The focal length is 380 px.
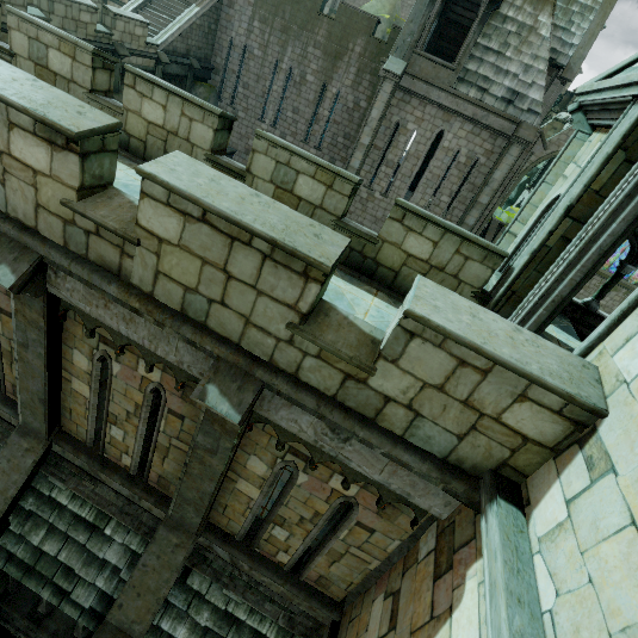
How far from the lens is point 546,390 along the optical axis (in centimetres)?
347

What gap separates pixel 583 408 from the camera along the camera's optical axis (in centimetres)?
343

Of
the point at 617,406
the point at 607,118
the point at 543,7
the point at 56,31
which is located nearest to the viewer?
the point at 617,406

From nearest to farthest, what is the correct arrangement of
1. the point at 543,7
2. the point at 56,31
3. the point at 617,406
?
the point at 617,406
the point at 56,31
the point at 543,7

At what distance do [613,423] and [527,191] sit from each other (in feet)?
135

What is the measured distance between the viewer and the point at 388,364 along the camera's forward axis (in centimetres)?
392

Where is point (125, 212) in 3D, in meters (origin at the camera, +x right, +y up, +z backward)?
(-2.27, 1.25, -4.41)

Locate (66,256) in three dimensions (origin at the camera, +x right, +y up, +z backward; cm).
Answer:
(-302, 75, -451)

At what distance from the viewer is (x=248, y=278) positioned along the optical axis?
3962 millimetres

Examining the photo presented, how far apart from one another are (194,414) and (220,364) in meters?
1.66

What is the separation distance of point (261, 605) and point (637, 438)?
22.4 feet

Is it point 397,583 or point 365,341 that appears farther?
point 397,583

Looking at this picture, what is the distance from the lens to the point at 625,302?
3730 mm

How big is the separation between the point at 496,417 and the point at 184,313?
356 centimetres

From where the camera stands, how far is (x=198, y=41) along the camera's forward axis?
21475 mm

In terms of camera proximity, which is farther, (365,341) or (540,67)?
(540,67)

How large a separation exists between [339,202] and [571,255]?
3.69 meters

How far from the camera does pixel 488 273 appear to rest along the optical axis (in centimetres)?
650

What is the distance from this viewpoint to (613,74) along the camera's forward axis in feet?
22.8

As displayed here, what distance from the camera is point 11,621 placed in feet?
29.6

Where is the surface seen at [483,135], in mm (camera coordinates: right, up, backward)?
(7816, 8750, -17841)

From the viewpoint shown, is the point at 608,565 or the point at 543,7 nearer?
the point at 608,565

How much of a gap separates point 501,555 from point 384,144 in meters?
19.5
